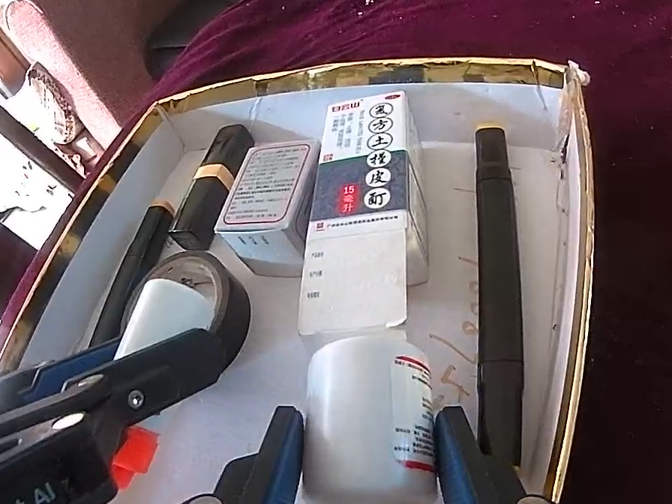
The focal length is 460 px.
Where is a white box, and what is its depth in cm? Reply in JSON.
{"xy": [266, 211], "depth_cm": 16.6}
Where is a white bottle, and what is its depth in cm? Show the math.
Pixel: (370, 444)
Edge pixels: (304, 450), (433, 450)
Span in pixels = 433 − 304 = 129 px
Real span ≈ 3.2 cm
Depth = focal length × real span / span in pixels = 460 × 3.2 / 129 = 11.4 cm
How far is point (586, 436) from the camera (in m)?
0.130
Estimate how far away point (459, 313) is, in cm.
16.1
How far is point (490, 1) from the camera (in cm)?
26.1
